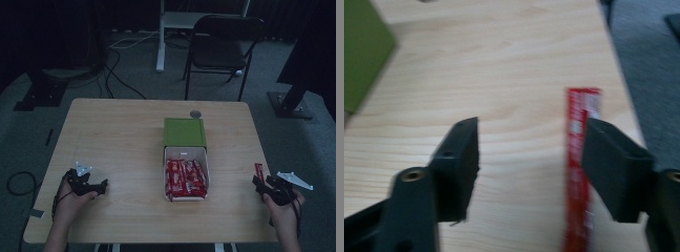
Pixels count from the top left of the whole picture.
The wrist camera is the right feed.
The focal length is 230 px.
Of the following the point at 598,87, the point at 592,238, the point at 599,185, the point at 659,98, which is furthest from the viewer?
the point at 659,98

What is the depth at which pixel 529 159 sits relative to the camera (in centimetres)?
16.7

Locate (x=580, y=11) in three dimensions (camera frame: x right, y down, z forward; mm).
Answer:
(82, -136, 273)

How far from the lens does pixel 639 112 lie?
984 mm

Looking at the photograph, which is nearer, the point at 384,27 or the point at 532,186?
the point at 532,186

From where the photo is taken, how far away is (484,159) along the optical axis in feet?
0.570

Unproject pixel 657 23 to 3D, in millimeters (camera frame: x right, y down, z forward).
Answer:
(847, -597, 1332)

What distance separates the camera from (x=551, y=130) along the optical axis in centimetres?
17.9

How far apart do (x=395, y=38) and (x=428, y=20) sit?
53 mm

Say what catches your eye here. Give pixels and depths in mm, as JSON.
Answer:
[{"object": "desk", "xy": [523, 67], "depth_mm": 228}]

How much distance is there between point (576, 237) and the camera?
0.427 feet

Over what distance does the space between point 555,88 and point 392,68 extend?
19.3 centimetres

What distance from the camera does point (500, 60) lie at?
0.241m

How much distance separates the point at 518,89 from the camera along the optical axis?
0.211 meters

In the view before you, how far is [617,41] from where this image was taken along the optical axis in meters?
1.298

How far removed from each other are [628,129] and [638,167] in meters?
0.108

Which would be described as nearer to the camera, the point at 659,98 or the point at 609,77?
the point at 609,77

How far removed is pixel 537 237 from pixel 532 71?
14.7 cm
